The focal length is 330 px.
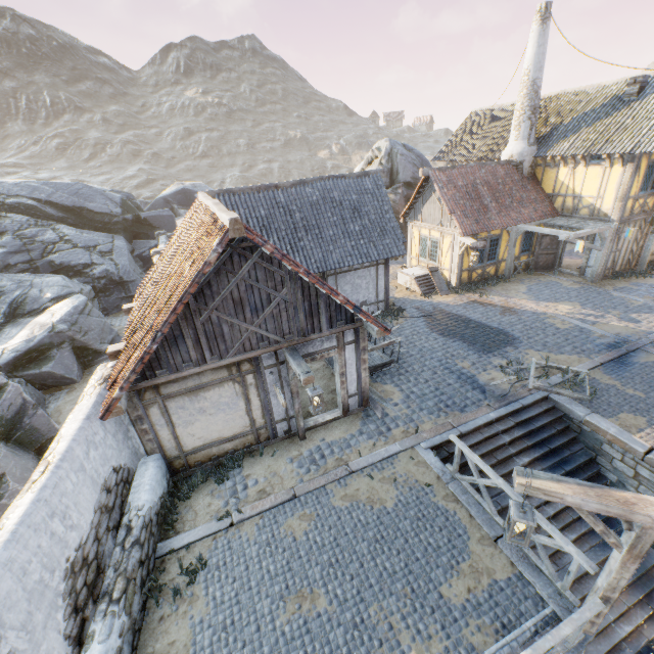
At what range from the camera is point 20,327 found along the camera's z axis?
12.6 metres

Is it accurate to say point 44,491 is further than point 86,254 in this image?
No

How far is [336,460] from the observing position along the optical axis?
27.2 feet

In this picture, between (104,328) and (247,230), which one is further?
(104,328)

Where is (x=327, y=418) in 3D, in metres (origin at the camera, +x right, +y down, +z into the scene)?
(0.01, 2.64, 9.45)

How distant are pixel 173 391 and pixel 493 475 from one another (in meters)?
6.81

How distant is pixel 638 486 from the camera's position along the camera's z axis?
321 inches

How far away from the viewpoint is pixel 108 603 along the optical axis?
5164 millimetres

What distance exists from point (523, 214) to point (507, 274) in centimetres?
312

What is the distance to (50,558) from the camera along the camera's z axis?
4.59 m

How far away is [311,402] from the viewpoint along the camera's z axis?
7.00 metres

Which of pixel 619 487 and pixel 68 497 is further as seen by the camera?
pixel 619 487

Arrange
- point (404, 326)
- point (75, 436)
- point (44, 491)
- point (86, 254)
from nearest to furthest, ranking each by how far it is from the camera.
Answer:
point (44, 491) → point (75, 436) → point (404, 326) → point (86, 254)

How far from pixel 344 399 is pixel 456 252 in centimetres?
1081

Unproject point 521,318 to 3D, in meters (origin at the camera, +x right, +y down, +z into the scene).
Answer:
(8.32, -0.37, 13.98)

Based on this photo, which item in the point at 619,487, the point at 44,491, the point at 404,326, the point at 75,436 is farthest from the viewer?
the point at 404,326

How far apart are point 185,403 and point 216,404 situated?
683 millimetres

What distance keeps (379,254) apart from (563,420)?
325 inches

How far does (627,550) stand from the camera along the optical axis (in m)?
4.05

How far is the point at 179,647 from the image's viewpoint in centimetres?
531

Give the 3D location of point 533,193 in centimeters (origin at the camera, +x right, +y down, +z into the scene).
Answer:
(1111, -716, 1756)

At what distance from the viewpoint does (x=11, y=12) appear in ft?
231

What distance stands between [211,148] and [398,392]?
231 ft
